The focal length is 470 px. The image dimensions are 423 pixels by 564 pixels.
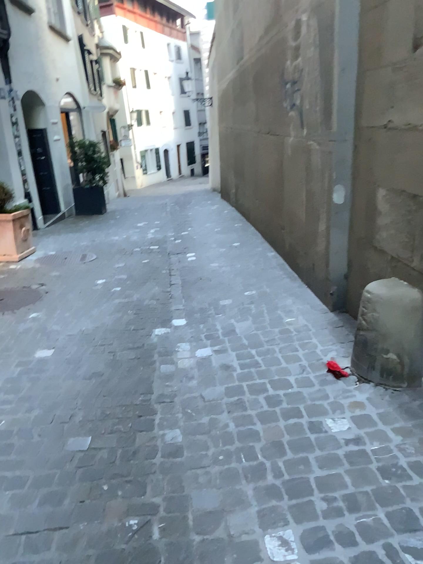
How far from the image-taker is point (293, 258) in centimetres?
439

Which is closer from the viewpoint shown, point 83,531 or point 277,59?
point 83,531

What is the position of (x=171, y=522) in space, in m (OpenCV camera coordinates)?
(-0.13, 0.83, 1.57)

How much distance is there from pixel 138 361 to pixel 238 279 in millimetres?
1580

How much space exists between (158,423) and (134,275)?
250 centimetres

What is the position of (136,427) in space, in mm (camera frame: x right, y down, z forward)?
(-331, 678, 2096)

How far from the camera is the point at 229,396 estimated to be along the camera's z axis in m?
2.31

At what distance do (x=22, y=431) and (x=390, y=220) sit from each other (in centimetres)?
211

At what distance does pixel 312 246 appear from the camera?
11.6 ft

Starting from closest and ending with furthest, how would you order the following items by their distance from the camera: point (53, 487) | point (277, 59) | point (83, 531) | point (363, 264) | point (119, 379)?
1. point (83, 531)
2. point (53, 487)
3. point (119, 379)
4. point (363, 264)
5. point (277, 59)

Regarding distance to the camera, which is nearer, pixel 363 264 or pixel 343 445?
pixel 343 445

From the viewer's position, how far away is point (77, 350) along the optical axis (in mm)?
2906

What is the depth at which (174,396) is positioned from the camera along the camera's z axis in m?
2.35

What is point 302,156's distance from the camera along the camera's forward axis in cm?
386

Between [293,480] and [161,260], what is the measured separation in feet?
11.3

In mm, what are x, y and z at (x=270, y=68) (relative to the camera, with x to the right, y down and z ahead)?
(631, -2165, 4887)

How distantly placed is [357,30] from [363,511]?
8.20ft

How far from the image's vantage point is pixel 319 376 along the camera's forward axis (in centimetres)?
240

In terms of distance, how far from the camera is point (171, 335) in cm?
309

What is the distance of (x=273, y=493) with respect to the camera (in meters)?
1.66

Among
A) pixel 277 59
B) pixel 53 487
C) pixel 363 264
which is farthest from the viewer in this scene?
pixel 277 59

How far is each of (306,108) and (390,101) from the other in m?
1.19

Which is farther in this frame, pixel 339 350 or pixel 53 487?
pixel 339 350
